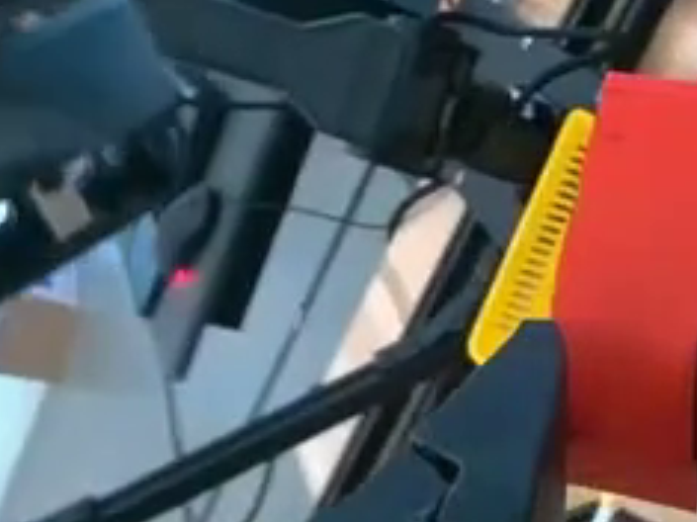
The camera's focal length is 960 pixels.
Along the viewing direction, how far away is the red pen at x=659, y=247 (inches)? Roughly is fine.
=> 4 in.
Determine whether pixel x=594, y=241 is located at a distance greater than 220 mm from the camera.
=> No.
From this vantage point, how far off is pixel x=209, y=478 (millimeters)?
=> 634 mm.
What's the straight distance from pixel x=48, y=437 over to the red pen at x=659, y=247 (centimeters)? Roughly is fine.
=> 559 cm.
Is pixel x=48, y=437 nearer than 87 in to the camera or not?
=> No.
